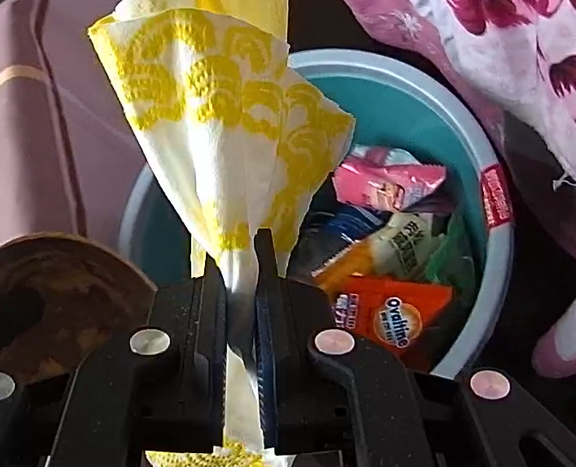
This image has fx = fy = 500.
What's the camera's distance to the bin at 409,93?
approximately 0.275 metres
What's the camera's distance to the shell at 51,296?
approximately 0.207 metres
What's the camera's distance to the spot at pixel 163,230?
approximately 0.335 metres
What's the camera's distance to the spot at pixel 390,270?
approximately 0.347 metres
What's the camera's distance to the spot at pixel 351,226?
approximately 0.383 metres
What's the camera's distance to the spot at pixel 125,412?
approximately 0.067 metres
